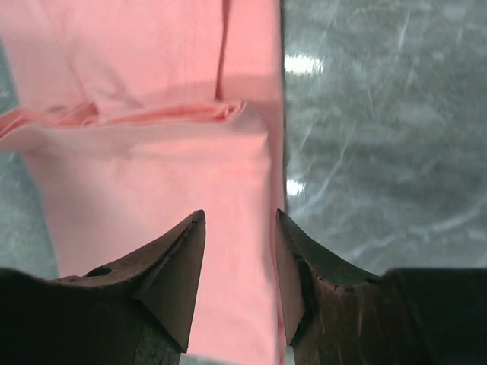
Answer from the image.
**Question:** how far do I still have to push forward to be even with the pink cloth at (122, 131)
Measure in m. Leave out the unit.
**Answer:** 0.061

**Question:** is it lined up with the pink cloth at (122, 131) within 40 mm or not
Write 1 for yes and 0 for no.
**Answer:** 0

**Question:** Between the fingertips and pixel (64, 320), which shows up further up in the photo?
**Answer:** the fingertips

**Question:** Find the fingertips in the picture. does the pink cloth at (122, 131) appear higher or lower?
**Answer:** higher

